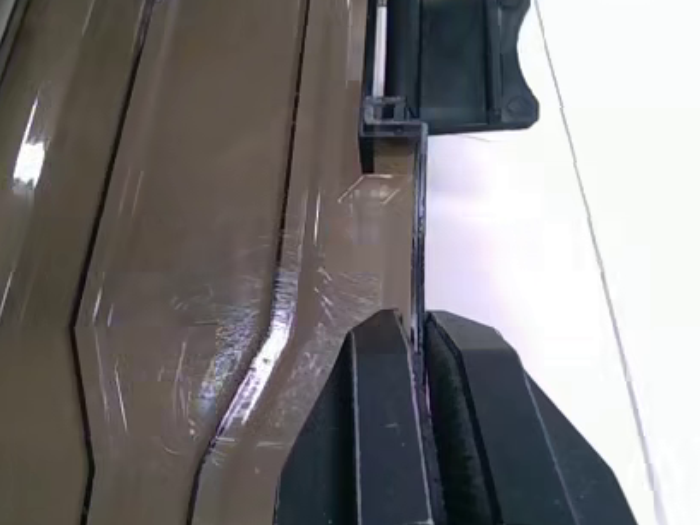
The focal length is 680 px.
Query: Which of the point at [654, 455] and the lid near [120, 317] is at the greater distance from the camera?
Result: The point at [654, 455] is further.
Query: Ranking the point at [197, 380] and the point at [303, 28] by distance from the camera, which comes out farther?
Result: The point at [303, 28], I'd say.
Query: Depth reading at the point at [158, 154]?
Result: Around 13.8 centimeters.
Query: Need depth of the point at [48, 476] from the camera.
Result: Estimated at 10.6 centimeters.
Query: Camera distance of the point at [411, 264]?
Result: Approximately 12.9 centimeters.
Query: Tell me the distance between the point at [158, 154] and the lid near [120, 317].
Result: I'd say 3.6 centimeters.
